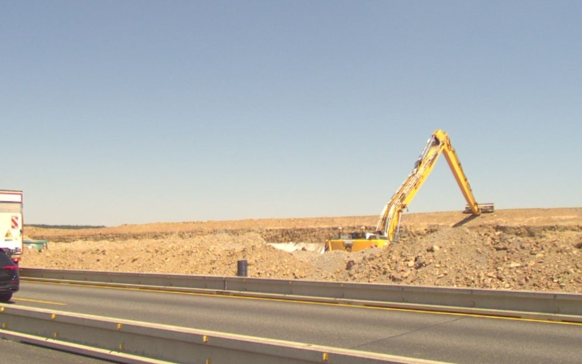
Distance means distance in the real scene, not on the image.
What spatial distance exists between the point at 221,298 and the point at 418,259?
6.64 m

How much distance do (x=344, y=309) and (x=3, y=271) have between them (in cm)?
743

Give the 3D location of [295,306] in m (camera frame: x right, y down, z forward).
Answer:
(0.09, 2.72, 12.96)

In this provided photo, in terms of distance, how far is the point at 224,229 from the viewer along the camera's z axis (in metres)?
56.5

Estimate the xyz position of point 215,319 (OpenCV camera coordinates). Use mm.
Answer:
(-1416, 2500, 10724)

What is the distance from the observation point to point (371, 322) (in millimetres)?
10443

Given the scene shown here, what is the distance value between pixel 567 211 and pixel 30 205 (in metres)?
32.6

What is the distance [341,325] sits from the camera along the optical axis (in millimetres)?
9960

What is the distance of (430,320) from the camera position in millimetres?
10559

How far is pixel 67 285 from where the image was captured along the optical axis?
20.0m

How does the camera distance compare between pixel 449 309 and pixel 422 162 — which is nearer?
pixel 449 309

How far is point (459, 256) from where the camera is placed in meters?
17.8

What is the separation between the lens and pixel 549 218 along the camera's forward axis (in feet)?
127

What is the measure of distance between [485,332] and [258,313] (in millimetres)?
4448

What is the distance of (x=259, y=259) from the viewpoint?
75.0 feet

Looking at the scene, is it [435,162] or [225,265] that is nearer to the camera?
[225,265]

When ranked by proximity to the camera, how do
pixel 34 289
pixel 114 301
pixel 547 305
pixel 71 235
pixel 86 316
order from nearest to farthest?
pixel 547 305
pixel 86 316
pixel 34 289
pixel 114 301
pixel 71 235

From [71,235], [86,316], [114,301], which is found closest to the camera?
[86,316]

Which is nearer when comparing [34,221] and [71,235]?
[34,221]

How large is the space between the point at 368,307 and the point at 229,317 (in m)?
3.26

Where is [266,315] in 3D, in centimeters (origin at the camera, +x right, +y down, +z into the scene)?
(-48, 257, 1140)

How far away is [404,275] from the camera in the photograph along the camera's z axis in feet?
58.8

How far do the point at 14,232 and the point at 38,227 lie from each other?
2.80 feet
